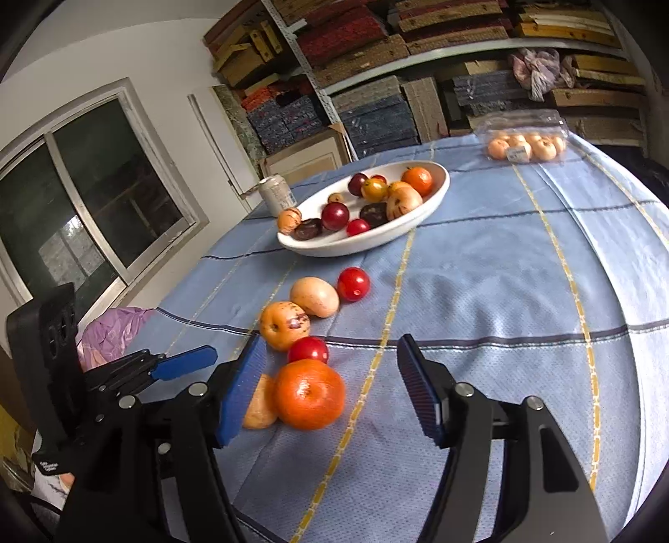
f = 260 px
Can you tell how far the spot at (x=218, y=336) is from the camera? Tell me briefly.

Approximately 29.7cm.

what's the gap in depth from the spot at (x=366, y=382) to the spot at (x=295, y=153)
Tell me briefly.

128.5cm.

Compared with the mandarin at pixel (x=310, y=395), is the spot at (x=224, y=349) farther from the camera? (Y/N)

Y.

Guess how far the spot at (x=413, y=333) is from the lens. Tell me briefly.

It's 18.5cm away.

Compute the norm of the vector from the spot at (x=218, y=336) to the mandarin at pixel (x=310, y=395). Tell me briefly.

I'd say 20.2cm.

Need to know the nearer one: the spot at (x=232, y=402) or the spot at (x=284, y=356). Tell me briefly.

The spot at (x=232, y=402), I think.

Now find how far the spot at (x=366, y=382) is from the spot at (x=224, y=349). Tell me briefly.

18.0cm

